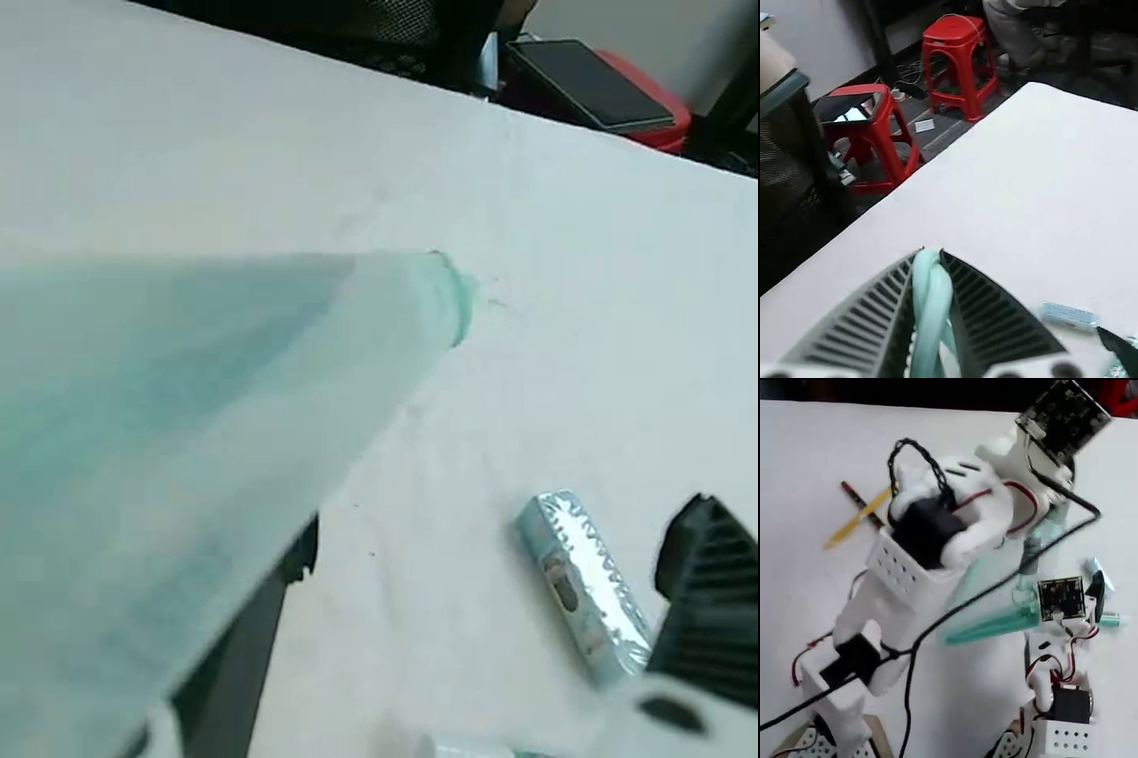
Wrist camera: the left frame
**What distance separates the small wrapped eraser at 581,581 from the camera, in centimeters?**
21.1

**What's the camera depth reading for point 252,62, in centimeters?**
37.4

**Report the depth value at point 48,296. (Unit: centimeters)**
24.6

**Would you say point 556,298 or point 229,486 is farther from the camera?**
point 556,298

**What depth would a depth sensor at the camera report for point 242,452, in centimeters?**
17.6

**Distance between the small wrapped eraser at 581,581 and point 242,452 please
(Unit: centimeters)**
10.8

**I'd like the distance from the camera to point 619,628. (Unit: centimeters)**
20.4

